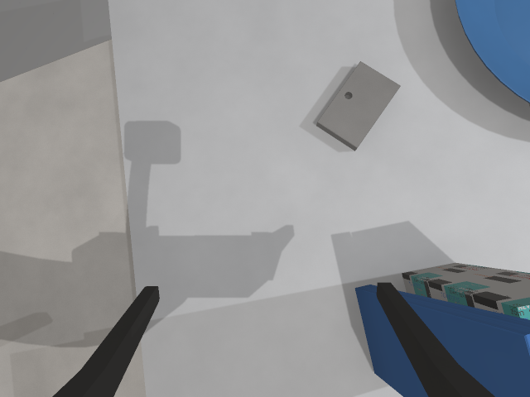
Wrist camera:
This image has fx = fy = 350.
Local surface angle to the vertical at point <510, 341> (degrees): 10°
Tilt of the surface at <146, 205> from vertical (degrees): 90°
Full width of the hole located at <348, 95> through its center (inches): 0.3 inches
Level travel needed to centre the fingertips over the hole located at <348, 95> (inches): 6.6 inches
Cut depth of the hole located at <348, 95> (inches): 0.3 inches
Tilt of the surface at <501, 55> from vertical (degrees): 67°
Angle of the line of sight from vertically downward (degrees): 8°
